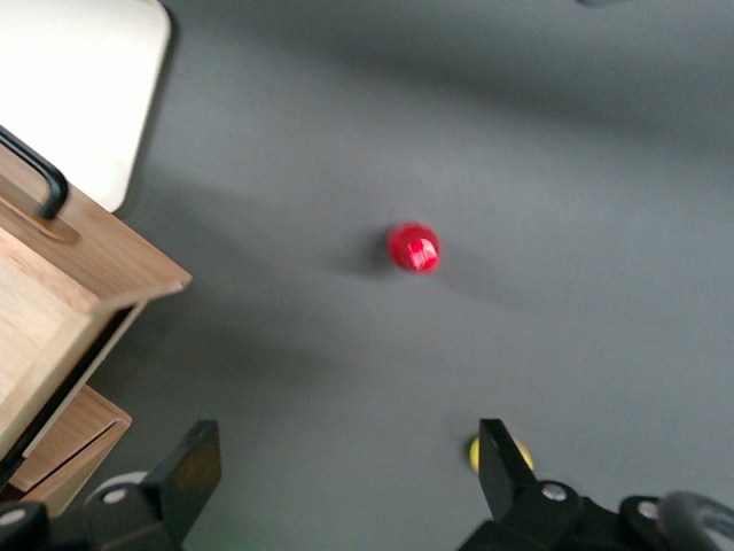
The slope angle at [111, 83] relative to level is 0 degrees.
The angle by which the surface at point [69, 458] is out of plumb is 3 degrees.
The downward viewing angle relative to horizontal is 82 degrees.
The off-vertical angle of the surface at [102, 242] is 1 degree.
